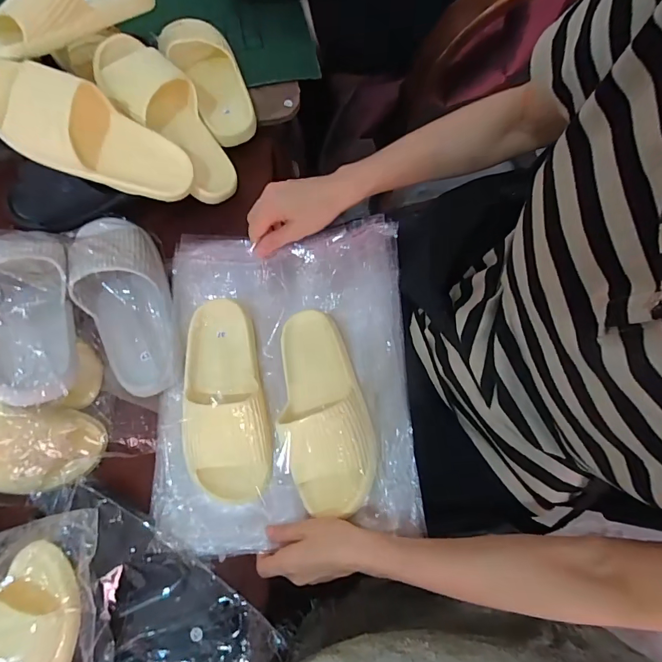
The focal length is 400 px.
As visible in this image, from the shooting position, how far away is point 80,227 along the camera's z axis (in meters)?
0.593

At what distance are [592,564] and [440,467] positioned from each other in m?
0.174

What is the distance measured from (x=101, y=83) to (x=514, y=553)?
74.8 centimetres

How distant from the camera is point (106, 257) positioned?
518mm

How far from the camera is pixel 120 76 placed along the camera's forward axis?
0.556 m

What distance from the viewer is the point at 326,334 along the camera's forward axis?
20.51 inches

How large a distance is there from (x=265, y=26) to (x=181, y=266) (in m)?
0.455

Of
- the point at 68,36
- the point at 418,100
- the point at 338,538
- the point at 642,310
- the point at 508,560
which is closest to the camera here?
the point at 642,310

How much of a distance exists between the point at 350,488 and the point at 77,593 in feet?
0.913

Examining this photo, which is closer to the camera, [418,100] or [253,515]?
[253,515]

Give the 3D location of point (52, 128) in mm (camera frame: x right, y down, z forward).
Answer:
(-336, -244, 488)

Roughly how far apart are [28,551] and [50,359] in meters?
0.189

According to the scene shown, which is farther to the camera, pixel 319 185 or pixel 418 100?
pixel 418 100

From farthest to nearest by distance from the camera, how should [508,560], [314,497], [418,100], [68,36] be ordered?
1. [418,100]
2. [68,36]
3. [314,497]
4. [508,560]

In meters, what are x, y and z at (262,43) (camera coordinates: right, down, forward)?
(-0.115, -0.482, 0.679)

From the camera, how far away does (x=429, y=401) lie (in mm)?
481

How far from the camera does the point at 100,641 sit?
413mm

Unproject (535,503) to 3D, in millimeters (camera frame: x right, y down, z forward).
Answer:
(225, 189, 443)

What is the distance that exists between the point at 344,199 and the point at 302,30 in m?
0.454

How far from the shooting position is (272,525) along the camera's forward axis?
0.475 metres

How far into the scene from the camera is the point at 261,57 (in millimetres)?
674

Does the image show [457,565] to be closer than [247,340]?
Yes

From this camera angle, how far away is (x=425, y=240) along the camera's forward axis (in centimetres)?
49.4
